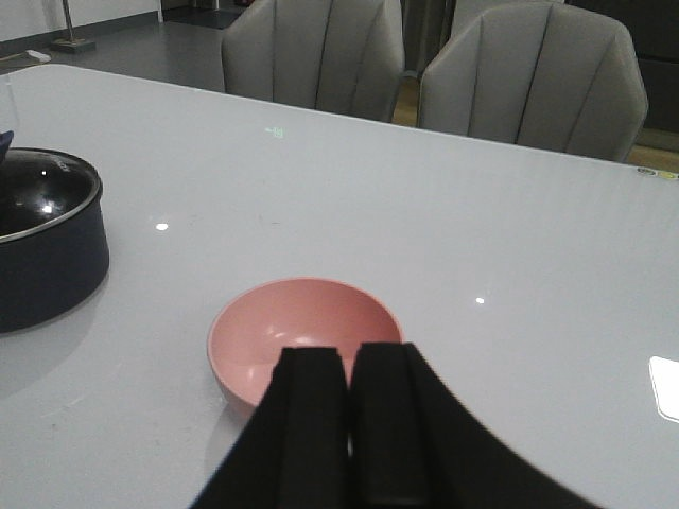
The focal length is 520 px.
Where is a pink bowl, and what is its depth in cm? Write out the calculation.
Position in the image: (298, 312)
Edges: (211, 363), (383, 305)
Apparent size = sqrt((383 - 211)**2 + (363 - 305)**2) = 182 px
Real size ~ 13.3 cm
Depth = focal length * real size / apparent size = 520 * 13.3 / 182 = 38.0 cm
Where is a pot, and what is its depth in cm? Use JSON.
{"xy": [53, 238], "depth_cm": 40.3}
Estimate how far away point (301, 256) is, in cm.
54.8
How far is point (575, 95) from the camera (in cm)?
114.9
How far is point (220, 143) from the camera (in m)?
0.790
